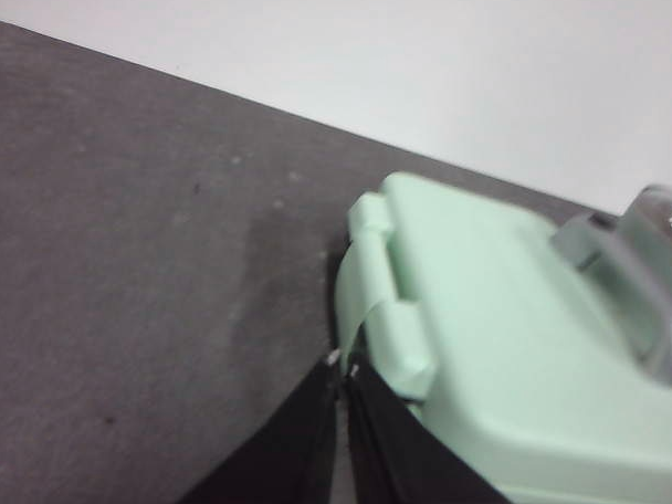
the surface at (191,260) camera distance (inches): 14.8
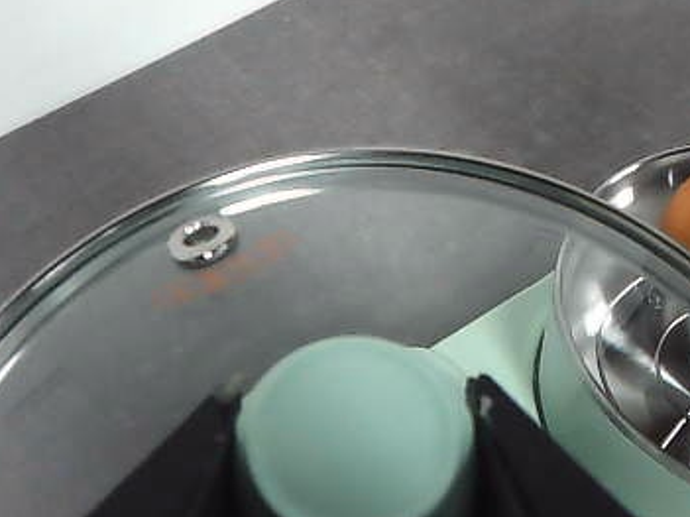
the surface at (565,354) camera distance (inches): 14.0
